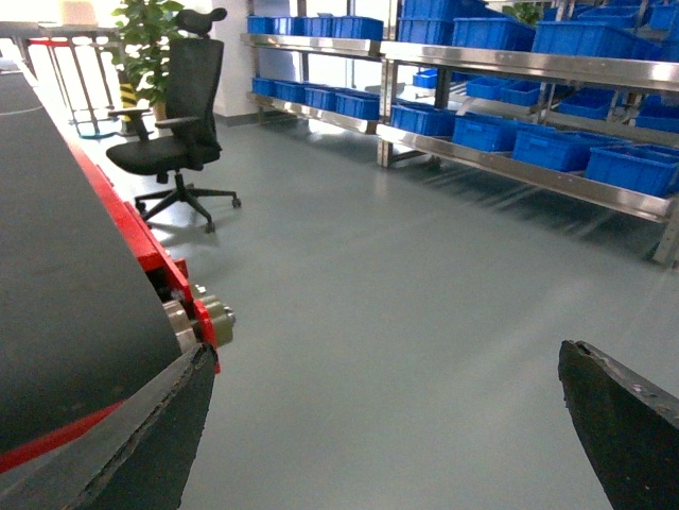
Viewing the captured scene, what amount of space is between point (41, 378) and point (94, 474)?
17.03 inches

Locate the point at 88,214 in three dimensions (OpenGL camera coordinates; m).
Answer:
(-0.425, 0.085, -0.699)

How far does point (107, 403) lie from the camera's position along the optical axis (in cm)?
43.9

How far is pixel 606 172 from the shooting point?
2091mm

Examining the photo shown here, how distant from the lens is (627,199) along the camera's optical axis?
203.8 cm

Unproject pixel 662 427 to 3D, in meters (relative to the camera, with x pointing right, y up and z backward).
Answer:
(0.054, -0.028, -0.073)

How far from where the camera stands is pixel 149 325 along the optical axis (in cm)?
46.8

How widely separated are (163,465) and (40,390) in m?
0.419

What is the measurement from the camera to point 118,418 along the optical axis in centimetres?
7.4

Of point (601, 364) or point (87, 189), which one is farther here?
point (87, 189)

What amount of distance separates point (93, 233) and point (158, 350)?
285 millimetres

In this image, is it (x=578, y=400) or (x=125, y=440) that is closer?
(x=125, y=440)

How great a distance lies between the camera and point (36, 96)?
1572 millimetres

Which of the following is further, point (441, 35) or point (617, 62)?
point (441, 35)

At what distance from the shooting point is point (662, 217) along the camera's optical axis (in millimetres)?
1964

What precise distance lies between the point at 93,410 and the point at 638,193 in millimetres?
2316

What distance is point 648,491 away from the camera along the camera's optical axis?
0.076 m

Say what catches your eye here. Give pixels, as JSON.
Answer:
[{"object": "bottom shelf", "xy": [532, 174]}]
